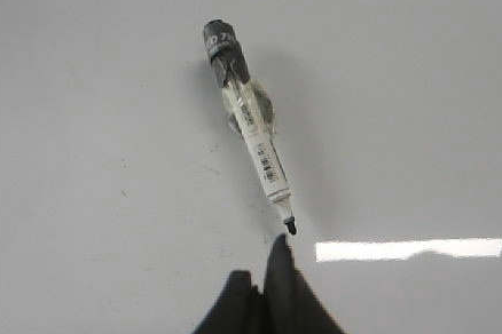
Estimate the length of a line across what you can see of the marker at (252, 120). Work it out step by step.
Physical span ≈ 13.5 cm
Opposite edges: (219, 20), (291, 234)
Span in pixels = √((291 - 219)² + (234 - 20)²) = 226 px
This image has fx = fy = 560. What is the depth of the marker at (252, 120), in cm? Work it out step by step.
Depth = focal length × physical span / span in pixels = 560 × 13.5 / 226 = 33.5 cm
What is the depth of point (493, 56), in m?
0.358
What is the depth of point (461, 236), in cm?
33.7
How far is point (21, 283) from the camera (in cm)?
34.0
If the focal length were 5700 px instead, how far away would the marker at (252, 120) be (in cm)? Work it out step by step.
Depth = focal length × physical span / span in pixels = 5700 × 13.5 / 226 = 340.5 cm
